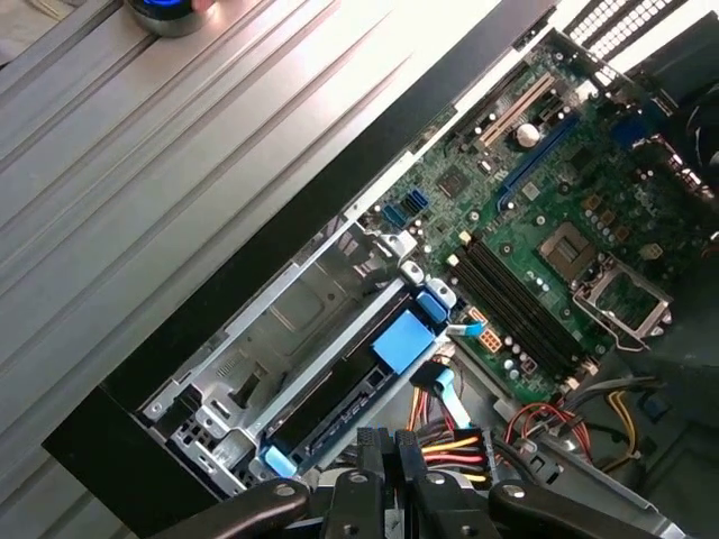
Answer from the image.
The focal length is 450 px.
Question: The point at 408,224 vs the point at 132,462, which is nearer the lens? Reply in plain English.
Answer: Between the point at 408,224 and the point at 132,462, the one closer to the camera is the point at 132,462.

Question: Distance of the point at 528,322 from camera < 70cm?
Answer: yes

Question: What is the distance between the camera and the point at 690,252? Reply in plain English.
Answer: The point at 690,252 is at a depth of 38.8cm.

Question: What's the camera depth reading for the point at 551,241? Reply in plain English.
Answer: The distance from the camera to the point at 551,241 is 37.5cm.

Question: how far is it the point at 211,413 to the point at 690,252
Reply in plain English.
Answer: Taking depth into account, the point at 211,413 and the point at 690,252 are 41.3cm apart.

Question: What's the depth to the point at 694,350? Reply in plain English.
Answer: The camera sees the point at 694,350 at a depth of 31.4cm.

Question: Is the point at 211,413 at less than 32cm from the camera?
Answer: yes

